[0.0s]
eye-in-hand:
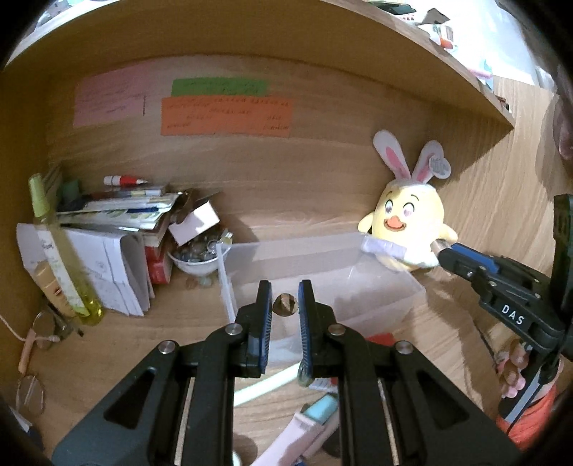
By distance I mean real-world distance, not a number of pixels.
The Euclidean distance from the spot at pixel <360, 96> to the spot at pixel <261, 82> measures 17.7 centimeters.
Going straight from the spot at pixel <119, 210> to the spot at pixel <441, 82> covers 44.2 centimeters.
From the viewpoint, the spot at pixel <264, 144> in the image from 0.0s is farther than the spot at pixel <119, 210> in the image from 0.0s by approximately 11.9 centimeters.
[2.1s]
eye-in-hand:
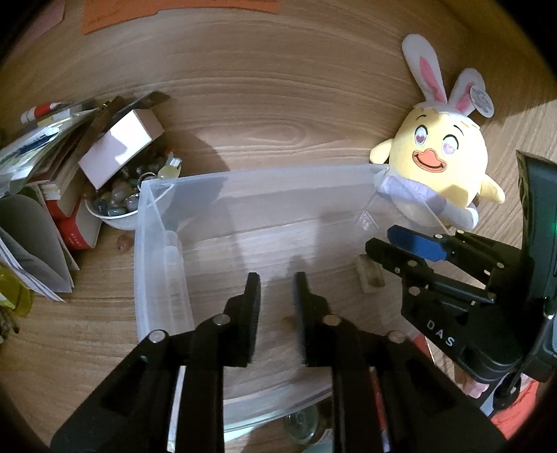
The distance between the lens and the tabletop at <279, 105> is 22.2 centimeters.
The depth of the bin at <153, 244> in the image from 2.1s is 12.7 centimeters.
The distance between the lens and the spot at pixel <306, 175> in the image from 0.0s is 38.8 centimeters.
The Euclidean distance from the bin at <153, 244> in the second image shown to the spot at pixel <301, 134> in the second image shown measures 22.1 centimeters.
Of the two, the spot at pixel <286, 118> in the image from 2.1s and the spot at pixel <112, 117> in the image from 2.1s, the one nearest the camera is the spot at pixel <112, 117> in the image from 2.1s.
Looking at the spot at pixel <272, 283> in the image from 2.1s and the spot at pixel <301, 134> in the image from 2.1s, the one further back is the spot at pixel <301, 134> in the image from 2.1s.
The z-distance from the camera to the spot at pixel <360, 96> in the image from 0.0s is 32.8 centimeters.
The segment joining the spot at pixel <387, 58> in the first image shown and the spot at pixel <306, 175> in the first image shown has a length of 25.0 centimeters.
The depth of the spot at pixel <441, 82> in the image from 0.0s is 17.7 centimeters.
